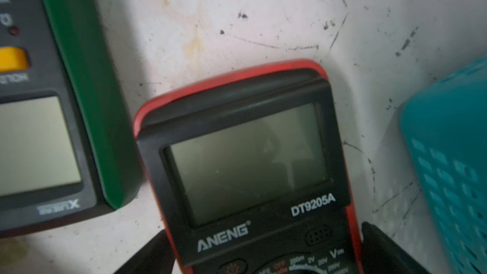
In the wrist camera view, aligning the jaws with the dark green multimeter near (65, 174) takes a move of 8.6 cm left and 3.4 cm up.
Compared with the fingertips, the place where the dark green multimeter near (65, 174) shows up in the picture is higher.
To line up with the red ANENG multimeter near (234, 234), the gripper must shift left.
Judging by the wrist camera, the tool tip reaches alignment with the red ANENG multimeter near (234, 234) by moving up.
